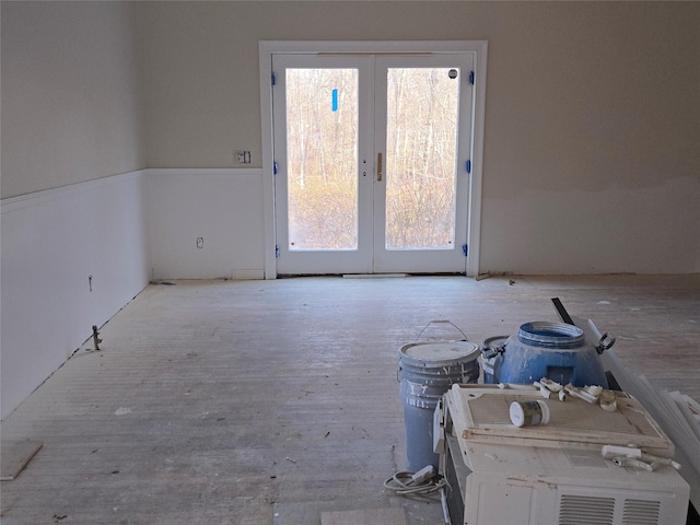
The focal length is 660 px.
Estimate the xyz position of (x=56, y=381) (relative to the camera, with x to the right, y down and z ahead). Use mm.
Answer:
(-1596, 645, 3564)

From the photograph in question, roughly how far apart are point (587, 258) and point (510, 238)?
0.76 m

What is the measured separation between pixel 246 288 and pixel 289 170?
44.0 inches

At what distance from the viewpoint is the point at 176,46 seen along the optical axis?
5.57 metres

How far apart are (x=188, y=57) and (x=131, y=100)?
0.65 m

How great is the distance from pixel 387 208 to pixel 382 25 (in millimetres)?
1568

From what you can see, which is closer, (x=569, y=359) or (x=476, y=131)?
(x=569, y=359)

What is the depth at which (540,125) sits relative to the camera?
5816mm

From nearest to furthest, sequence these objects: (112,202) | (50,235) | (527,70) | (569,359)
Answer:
(569,359)
(50,235)
(112,202)
(527,70)

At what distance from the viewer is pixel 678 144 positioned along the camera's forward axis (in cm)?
592

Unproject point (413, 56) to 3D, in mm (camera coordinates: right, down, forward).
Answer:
(551, -1774, 5645)

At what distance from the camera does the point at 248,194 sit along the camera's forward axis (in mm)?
5871

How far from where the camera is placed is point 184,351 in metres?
4.04

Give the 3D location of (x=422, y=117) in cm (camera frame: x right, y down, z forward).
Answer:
(64, -128, 578)

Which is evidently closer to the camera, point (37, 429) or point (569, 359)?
point (569, 359)

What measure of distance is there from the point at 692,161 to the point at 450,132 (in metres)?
2.24

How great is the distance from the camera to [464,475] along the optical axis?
1842 mm

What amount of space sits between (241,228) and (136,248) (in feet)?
3.15

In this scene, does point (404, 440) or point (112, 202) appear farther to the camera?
point (112, 202)

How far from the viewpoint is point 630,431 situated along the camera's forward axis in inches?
70.7

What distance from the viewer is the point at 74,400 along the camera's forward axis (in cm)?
331

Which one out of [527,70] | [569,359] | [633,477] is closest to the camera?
[633,477]

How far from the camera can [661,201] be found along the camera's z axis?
19.8 feet
